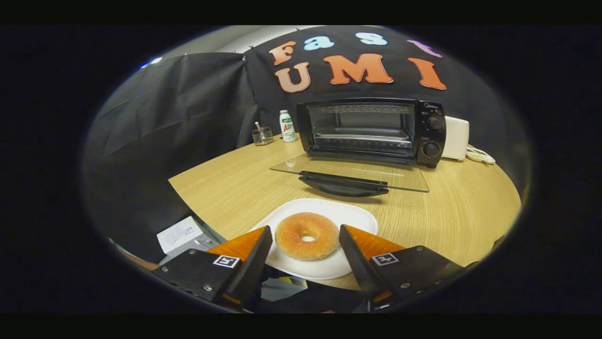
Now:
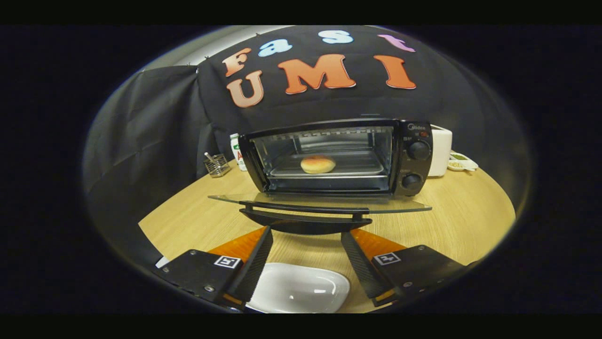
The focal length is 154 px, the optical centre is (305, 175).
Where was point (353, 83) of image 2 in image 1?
[391, 79]
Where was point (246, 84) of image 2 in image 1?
[294, 72]
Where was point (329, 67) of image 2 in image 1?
[369, 64]
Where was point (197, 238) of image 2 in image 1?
[237, 183]
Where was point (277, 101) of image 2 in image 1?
[322, 90]
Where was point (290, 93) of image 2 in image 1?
[335, 84]
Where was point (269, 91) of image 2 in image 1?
[315, 80]
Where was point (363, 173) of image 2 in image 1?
[392, 138]
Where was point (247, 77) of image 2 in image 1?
[295, 67]
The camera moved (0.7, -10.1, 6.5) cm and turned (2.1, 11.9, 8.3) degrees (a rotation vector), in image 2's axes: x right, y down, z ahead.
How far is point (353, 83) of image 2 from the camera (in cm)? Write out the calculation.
In image 1: (391, 79)
Lens distortion: too large to triangulate
Depth ≈ 60.8 cm
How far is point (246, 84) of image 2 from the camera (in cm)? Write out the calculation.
In image 1: (294, 72)
Lens distortion: too large to triangulate
Depth ≈ 74.3 cm
